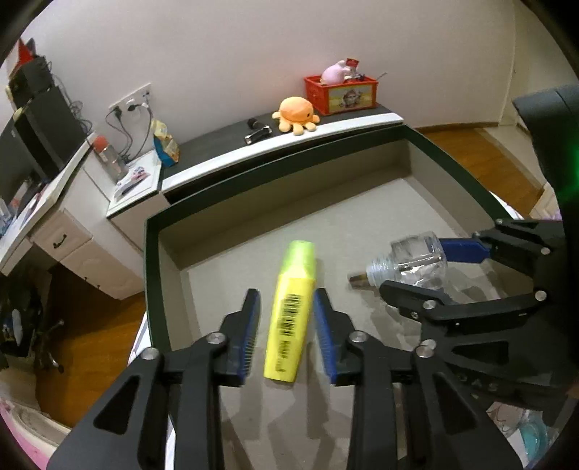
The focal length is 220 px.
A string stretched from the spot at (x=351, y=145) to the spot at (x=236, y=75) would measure 0.975 meters.
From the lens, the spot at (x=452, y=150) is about 1.295 meters away.
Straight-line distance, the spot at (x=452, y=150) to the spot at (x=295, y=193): 1.838 meters.
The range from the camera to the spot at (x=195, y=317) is 0.167 meters.
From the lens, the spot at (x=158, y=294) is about 0.141 meters away.
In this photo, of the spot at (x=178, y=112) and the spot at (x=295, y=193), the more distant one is the spot at (x=178, y=112).
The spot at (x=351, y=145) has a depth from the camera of 0.195 meters.
